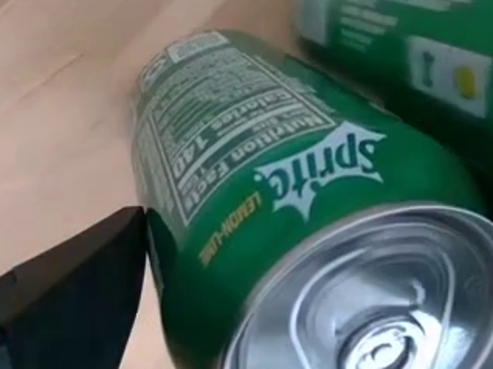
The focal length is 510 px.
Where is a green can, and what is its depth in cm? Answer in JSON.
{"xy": [306, 253], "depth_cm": 7.4}
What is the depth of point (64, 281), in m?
0.073
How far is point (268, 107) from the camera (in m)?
0.101
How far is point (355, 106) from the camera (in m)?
0.100
